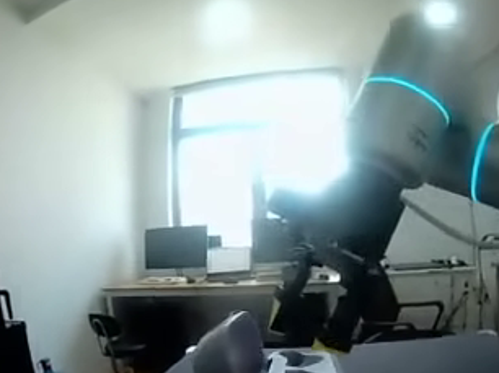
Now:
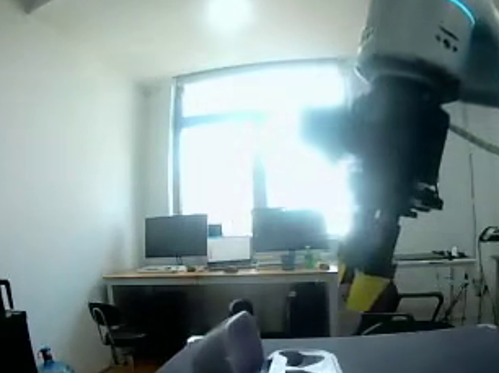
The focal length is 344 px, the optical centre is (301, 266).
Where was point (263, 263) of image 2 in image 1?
[263, 273]
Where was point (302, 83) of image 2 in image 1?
[300, 94]
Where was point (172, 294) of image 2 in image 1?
[172, 305]
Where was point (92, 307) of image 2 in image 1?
[91, 318]
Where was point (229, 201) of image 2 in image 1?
[228, 212]
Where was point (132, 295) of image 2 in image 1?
[132, 306]
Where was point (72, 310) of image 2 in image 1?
[72, 321]
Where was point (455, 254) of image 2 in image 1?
[455, 263]
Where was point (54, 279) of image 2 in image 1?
[54, 290]
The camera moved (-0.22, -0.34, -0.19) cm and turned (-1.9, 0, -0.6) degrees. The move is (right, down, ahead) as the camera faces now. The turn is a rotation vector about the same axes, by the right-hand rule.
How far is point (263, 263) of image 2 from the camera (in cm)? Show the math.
Match in image 1: (263, 273)
Lens distortion: small
Corrected for the turn = (263, 273) rotated by (1.9, 0, 0.6) degrees = (263, 261)
Parallax in y = 261 - 263 = -2 px, too small to triangulate
Depth: about 255.6 cm
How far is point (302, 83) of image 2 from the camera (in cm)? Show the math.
Match in image 1: (300, 94)
Lens distortion: too large to triangulate
Depth: about 275.5 cm
